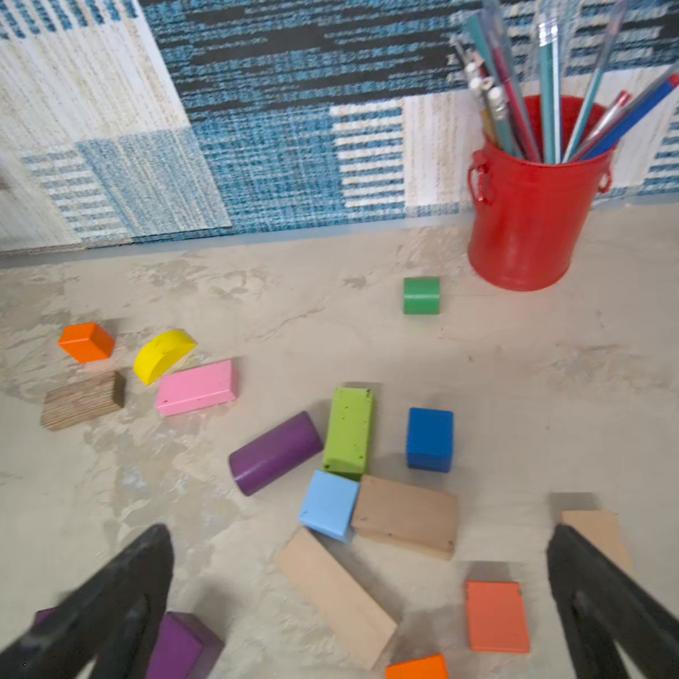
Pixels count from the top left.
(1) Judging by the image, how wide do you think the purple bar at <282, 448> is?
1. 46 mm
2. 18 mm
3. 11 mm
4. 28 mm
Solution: 4.
